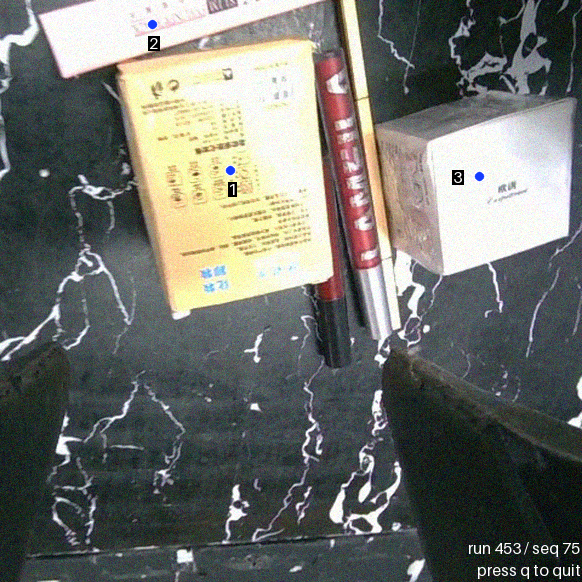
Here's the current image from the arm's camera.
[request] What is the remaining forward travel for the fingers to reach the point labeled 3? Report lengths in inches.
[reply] about 2.9 in
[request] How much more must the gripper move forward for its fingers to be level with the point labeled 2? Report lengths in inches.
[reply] about 4.1 in
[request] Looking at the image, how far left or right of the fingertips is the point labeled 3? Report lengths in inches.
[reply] right: 3.7 in
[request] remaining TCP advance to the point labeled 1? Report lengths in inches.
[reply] about 2.8 in
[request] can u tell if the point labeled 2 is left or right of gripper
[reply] left
